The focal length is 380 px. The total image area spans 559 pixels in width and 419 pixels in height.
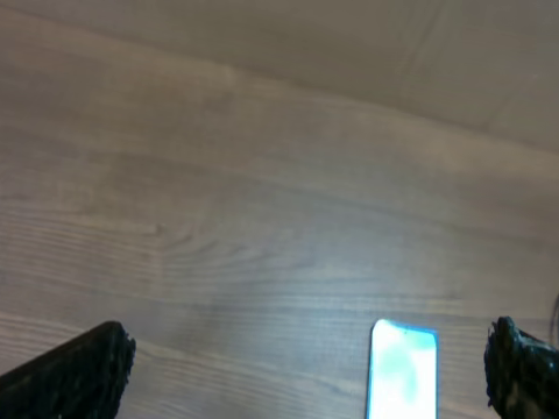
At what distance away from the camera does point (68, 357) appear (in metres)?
0.078

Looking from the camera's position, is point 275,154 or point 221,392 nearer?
point 221,392

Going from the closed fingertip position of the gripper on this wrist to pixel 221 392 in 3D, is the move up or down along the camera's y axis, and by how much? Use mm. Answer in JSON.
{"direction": "down", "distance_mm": 153}

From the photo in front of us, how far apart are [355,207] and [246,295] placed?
172 mm

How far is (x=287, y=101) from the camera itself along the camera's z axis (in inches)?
20.80

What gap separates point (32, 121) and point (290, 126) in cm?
31.9

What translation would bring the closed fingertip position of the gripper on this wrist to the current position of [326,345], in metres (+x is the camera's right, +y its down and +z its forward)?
(0.044, 0.115, 0.317)

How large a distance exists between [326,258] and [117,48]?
0.407 meters

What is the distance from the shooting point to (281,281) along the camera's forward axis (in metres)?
0.436

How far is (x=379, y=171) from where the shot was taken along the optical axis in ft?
1.631

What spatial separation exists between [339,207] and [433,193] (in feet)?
0.437

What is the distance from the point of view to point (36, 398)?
0.070 meters

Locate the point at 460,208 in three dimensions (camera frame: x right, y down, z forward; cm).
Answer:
(24.2, -0.1, 48.5)

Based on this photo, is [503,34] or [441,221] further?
[441,221]

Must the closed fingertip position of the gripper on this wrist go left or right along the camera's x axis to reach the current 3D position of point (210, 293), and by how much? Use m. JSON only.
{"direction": "left", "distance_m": 0.083}

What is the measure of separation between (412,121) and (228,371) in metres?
0.407

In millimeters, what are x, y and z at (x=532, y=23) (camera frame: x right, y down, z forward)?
(272, -200, 379)

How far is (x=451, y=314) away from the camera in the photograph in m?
0.432

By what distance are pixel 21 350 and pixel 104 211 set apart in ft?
0.522

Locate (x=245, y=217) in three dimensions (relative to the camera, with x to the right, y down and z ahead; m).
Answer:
(-0.040, 0.009, 0.462)

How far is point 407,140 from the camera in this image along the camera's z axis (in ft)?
1.701

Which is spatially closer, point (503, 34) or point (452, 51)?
point (503, 34)

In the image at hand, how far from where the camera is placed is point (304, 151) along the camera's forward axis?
1.644ft

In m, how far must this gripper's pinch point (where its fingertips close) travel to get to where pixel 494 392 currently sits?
0.049

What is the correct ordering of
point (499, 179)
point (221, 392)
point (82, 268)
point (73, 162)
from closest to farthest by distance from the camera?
point (221, 392)
point (82, 268)
point (73, 162)
point (499, 179)

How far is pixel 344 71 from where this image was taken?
0.506m

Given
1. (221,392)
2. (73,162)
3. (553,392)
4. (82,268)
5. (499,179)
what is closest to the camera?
(553,392)
